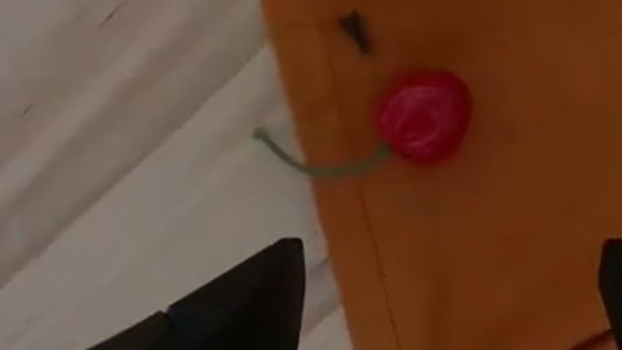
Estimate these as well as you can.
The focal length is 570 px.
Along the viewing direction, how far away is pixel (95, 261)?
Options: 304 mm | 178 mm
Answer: 178 mm
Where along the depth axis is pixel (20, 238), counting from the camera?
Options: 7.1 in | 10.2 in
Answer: 7.1 in
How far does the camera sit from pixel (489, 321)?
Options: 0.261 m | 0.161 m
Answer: 0.161 m
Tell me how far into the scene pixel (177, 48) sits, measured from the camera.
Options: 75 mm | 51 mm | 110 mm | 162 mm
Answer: 162 mm
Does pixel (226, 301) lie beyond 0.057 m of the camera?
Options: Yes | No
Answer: Yes
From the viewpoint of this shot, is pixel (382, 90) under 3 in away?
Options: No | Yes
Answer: No
